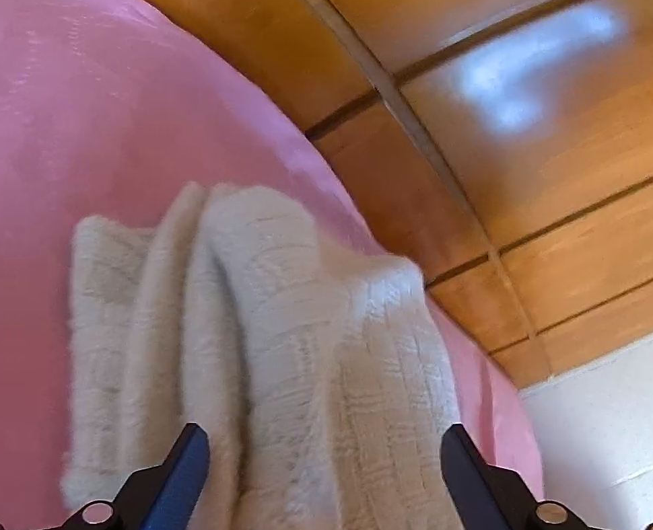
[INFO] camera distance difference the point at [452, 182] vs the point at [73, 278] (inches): 16.1
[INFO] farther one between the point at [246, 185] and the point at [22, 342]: point at [246, 185]
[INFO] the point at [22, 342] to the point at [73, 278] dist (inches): 1.5
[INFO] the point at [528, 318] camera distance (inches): 33.6
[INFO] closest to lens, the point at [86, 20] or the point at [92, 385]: point at [92, 385]
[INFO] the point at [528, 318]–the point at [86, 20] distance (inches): 36.9
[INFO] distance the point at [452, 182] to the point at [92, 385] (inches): 21.0
